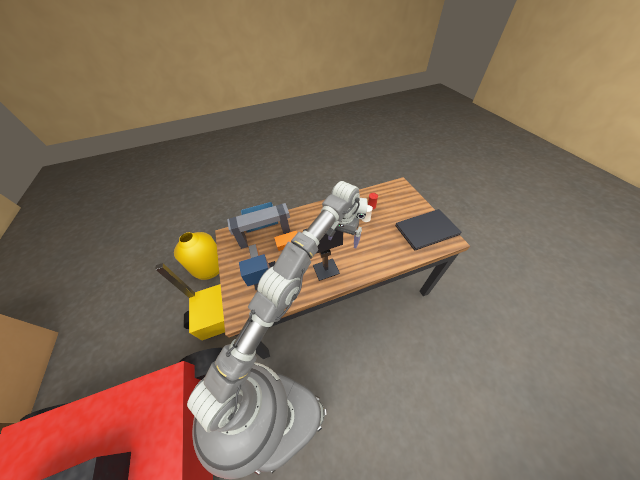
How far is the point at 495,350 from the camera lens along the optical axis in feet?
5.968

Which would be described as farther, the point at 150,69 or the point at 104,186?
the point at 150,69

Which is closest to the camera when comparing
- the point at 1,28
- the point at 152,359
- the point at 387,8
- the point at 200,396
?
the point at 200,396

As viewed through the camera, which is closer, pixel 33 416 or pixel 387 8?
pixel 33 416

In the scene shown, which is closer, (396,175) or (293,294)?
(293,294)

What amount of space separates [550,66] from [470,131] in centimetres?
115.9

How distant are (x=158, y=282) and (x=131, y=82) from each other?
3.976 m

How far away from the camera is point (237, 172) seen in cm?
346.1

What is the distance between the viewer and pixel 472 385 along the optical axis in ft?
5.530

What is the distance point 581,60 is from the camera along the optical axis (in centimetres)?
298.0

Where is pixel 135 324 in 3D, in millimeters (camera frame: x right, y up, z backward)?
(-1678, -768, -2093)

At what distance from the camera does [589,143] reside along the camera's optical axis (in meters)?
3.138

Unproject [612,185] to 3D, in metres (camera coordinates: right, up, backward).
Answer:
(3.681, 0.686, -2.896)

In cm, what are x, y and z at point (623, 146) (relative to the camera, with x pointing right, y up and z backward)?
(377.3, 116.2, -286.1)

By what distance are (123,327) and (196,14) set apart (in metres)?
4.725

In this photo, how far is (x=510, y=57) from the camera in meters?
3.699

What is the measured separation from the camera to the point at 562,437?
1.490m

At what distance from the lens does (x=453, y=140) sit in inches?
146.06

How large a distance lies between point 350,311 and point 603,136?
4061 mm

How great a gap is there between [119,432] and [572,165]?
5358 mm

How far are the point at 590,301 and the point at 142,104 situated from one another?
22.527 feet

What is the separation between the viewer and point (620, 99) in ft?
9.102

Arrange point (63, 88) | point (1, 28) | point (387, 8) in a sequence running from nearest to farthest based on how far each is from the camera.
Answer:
point (1, 28) < point (63, 88) < point (387, 8)
